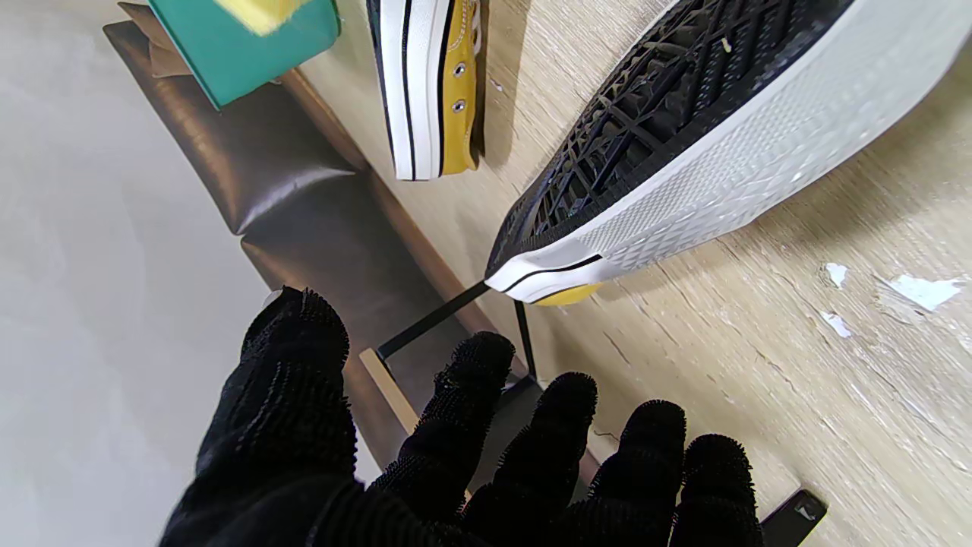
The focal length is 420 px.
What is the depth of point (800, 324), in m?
0.172
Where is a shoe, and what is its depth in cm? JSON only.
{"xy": [427, 35], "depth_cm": 21.3}
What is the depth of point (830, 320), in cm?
16.0
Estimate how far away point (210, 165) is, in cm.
59.8
